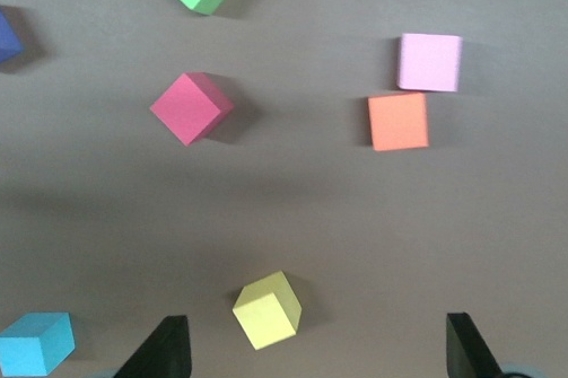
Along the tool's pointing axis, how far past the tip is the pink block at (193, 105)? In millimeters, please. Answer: approx. 344 mm
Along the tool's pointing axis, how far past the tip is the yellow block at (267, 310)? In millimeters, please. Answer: approx. 366 mm
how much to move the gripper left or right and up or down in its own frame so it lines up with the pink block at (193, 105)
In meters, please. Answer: left 0.161 m, then up 0.084 m
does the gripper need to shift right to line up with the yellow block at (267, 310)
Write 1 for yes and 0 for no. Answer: 0
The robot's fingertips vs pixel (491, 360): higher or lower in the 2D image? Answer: higher
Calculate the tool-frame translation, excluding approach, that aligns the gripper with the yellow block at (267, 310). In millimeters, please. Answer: left 87 mm, then down 172 mm
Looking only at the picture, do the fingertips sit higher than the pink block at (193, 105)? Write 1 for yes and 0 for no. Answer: 0
